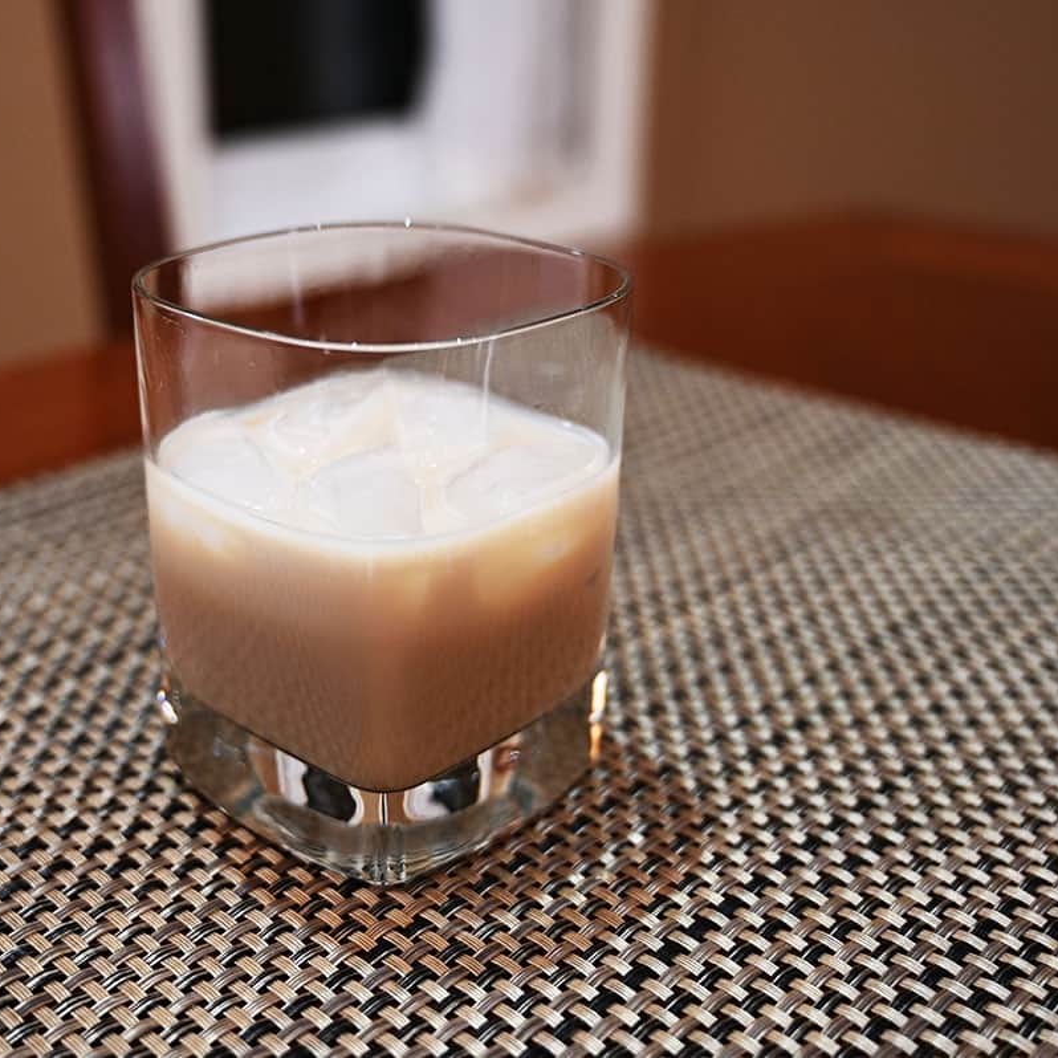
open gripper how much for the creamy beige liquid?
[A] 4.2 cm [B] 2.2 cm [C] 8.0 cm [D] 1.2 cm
[C] 8.0 cm
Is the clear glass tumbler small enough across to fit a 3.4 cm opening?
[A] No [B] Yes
[A] No
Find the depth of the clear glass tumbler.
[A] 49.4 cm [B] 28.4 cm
[B] 28.4 cm
